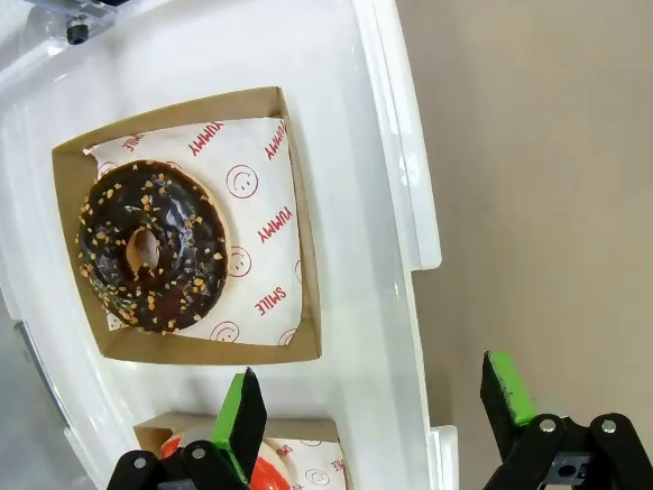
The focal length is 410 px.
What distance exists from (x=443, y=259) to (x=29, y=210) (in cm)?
28.0

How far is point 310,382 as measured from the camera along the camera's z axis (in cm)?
23.2

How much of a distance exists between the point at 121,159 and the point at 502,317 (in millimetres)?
237

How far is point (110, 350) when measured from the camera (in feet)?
0.725

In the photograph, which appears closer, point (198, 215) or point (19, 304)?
point (198, 215)

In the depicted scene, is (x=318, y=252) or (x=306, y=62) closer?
(x=306, y=62)

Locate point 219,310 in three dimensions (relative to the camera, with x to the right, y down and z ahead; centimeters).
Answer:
(-6.2, 3.7, 22.8)

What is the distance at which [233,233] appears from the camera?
0.707 feet

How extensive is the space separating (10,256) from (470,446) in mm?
357

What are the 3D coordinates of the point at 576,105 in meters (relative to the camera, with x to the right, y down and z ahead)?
(0.133, -0.075, 0.181)

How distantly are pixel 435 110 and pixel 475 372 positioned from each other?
15.1cm

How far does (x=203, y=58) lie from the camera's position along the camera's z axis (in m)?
0.193

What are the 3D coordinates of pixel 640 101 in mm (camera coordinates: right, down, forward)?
(178, -83, 172)

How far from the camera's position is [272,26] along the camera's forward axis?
18.5 centimetres

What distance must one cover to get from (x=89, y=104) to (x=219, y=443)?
21.0 centimetres

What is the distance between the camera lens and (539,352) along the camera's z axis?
0.708 ft

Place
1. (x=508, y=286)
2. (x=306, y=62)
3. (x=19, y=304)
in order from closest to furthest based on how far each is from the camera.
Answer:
(x=306, y=62), (x=508, y=286), (x=19, y=304)

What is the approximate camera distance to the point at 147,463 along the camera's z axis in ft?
0.291

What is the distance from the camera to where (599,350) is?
21.0cm

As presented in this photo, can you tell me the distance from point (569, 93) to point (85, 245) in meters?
0.276

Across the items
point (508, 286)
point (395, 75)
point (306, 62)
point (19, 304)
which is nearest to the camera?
point (395, 75)

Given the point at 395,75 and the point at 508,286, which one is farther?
the point at 508,286

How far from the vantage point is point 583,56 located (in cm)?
17.3
